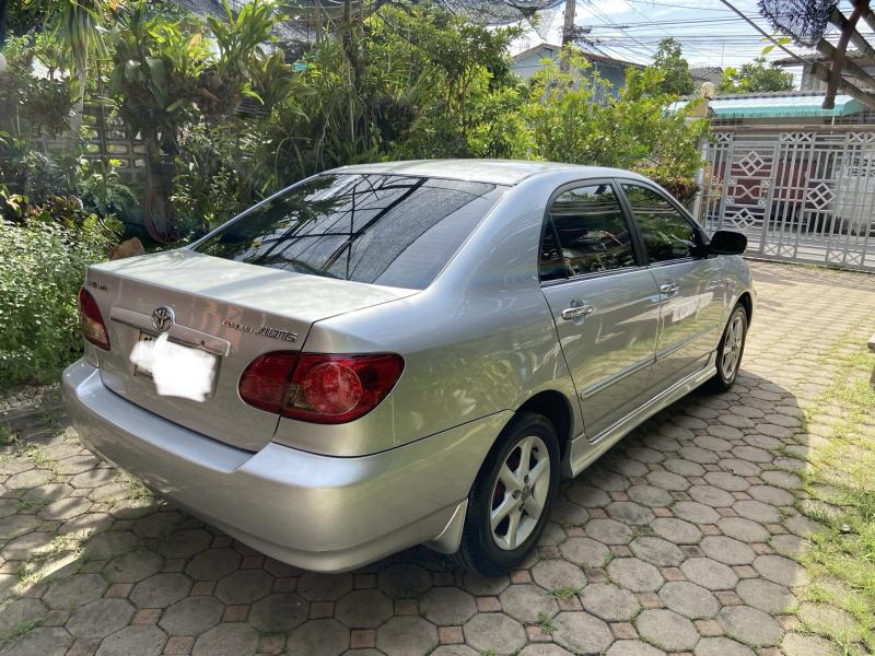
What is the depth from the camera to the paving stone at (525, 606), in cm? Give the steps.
Edge pixels: (505, 589), (552, 617)
Real span across the line of sight ≈ 20.1 cm
Span in the image = sqrt((552 - 505)^2 + (617 - 589)^2) = 55 px
Focal length ≈ 650 px
Distance = focal length * real span / span in the image = 650 * 20.1 / 55 = 237.5 cm
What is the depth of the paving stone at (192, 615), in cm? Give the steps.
Edge pixels: (164, 630), (219, 602)
Real span across the line of sight ≈ 21.3 cm
Span in the image = sqrt((219 - 164)^2 + (630 - 602)^2) = 62 px
Distance = focal length * real span / span in the image = 650 * 21.3 / 62 = 223.3 cm
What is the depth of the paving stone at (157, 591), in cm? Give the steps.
Edge pixels: (134, 602), (189, 579)
Real span across the line of sight ≈ 22.0 cm
Span in the image = sqrt((189 - 134)^2 + (602 - 579)^2) = 60 px
Distance = focal length * real span / span in the image = 650 * 22.0 / 60 = 238.3 cm
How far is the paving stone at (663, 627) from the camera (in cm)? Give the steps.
Edge pixels: (637, 616), (696, 642)
Real span across the line of sight ≈ 22.4 cm
Span in the image = sqrt((696 - 637)^2 + (642 - 616)^2) = 64 px
Distance = focal length * real span / span in the image = 650 * 22.4 / 64 = 227.5 cm
